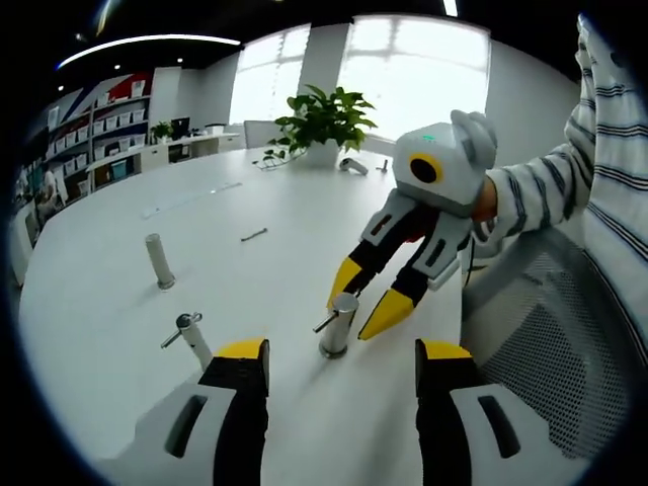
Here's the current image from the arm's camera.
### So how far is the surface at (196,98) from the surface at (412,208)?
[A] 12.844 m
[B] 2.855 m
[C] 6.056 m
[C]

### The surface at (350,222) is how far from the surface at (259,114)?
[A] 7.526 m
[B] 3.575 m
[B]

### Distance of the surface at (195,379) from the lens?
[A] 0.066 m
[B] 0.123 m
[B]

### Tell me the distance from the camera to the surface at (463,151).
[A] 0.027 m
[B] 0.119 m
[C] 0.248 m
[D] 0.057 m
[B]

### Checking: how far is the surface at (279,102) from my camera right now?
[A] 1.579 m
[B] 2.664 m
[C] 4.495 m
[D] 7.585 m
[B]

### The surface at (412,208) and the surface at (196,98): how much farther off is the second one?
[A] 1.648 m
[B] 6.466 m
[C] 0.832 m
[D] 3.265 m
[D]

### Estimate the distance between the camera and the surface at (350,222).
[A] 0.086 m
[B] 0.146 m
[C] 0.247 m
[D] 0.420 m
[D]

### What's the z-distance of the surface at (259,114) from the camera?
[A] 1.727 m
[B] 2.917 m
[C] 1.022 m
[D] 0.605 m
[B]

